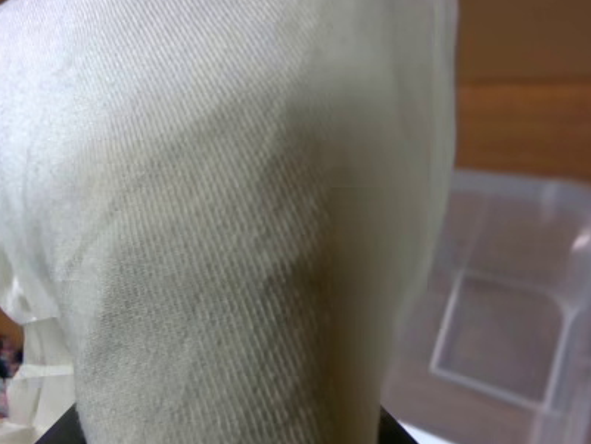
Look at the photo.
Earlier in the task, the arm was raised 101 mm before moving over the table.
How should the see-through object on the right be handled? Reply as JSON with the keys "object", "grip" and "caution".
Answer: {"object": "clear plastic container", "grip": "hold it gently by the rim or a side wall", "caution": "avoid squeezing hard, as thin plastic may bend or crack"}
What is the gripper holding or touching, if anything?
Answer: Apparently a cream-coloured cloth
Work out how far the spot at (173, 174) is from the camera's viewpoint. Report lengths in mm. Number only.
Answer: 67
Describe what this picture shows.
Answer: A close-up of cream twill fabric fills much of the view, with a blurry clear plastic container on a brown wooden surface to the right and dark gripper parts at the bottom edge.
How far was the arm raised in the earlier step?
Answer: 101 mm
